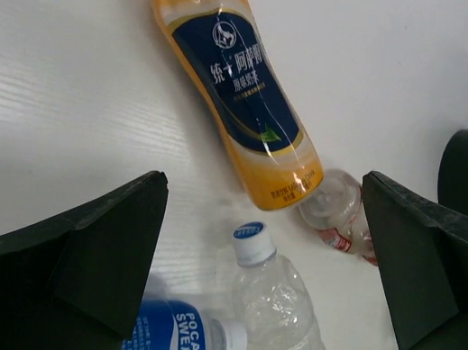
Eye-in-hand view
Comparing the unlabelled bottle at (270, 298) and the blue label at (223, 49), the more distant object is the unlabelled bottle.
The overall length of the blue label at (223, 49) works out to 10.4 centimeters.
In reality, the blue label at (223, 49) is 4.5 centimeters wide.
